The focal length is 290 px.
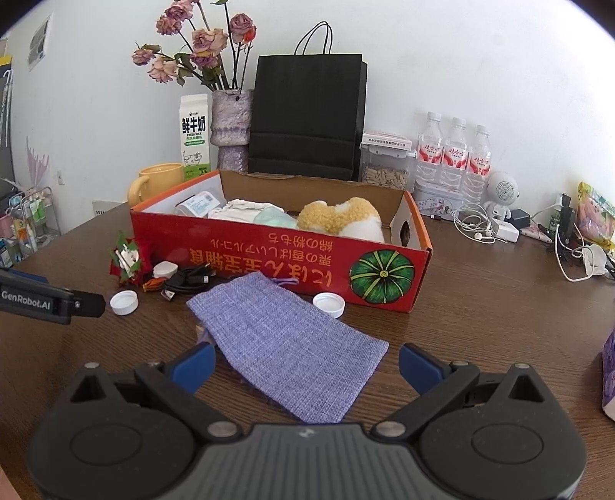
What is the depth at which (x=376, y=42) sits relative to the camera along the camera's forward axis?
50.0cm

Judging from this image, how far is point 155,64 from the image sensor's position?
1.480 ft

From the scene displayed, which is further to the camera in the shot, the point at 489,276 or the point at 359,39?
the point at 359,39

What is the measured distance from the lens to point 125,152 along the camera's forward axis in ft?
2.893

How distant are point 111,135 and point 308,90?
0.895m

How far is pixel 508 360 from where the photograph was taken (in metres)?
0.214

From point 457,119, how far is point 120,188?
1225 mm

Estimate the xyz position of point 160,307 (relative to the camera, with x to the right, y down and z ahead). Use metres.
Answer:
(-0.144, 0.029, 0.251)

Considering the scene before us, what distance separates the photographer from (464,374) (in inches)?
3.04

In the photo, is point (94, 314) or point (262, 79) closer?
point (94, 314)

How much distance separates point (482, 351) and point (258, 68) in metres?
0.689

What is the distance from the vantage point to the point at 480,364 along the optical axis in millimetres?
213

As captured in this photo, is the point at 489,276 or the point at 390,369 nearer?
the point at 390,369

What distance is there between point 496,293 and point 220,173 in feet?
1.558

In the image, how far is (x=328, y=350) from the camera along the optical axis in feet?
0.719

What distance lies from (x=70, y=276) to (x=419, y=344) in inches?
16.53

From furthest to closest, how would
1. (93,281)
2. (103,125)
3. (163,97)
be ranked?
1. (103,125)
2. (163,97)
3. (93,281)

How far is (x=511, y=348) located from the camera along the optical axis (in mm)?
229

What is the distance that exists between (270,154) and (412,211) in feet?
1.349

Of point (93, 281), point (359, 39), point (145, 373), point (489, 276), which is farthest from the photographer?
point (359, 39)

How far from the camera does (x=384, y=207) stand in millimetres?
439

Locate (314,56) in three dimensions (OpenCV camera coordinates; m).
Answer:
(0.013, -0.478, 0.483)

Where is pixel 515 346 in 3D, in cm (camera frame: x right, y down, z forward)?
(21.3, 7.0, 23.1)
